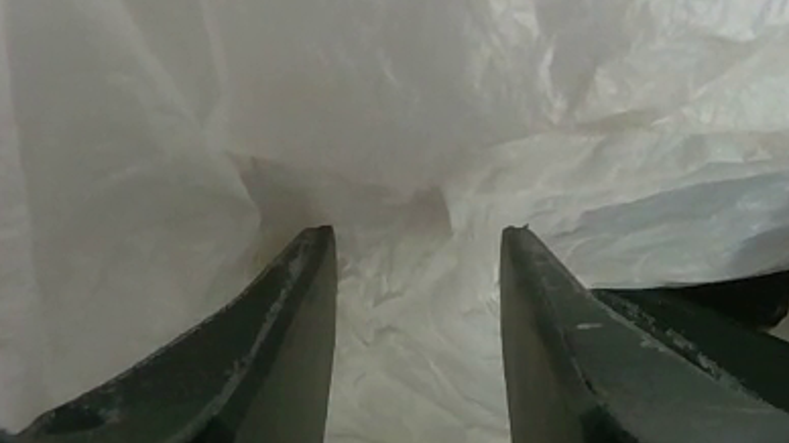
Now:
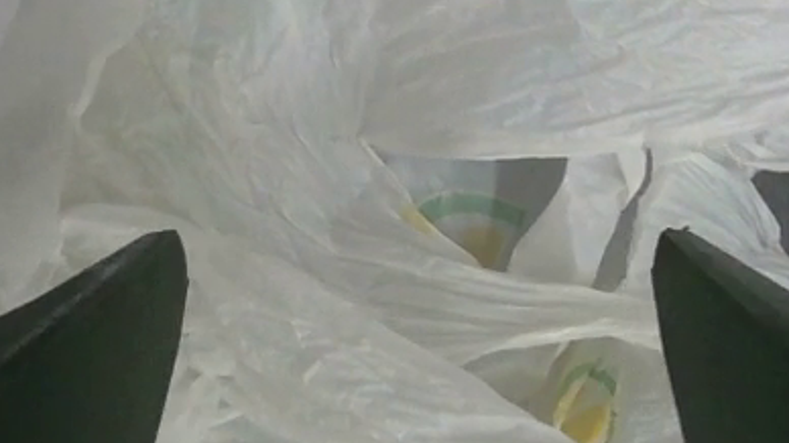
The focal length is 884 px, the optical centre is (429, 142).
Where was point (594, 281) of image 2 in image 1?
out of view
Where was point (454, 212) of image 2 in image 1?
hidden
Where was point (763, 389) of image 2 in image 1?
on the gripper
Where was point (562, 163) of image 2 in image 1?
hidden
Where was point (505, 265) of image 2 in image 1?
out of view
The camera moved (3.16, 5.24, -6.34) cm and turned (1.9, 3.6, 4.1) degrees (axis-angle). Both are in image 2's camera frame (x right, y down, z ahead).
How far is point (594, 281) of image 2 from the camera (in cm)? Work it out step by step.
Same point in image 1: out of view, so can't triangulate
Depth by eye: about 27.1 cm
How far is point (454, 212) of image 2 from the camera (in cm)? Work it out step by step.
Same point in image 1: hidden, so can't triangulate
Depth by eye: about 29.9 cm
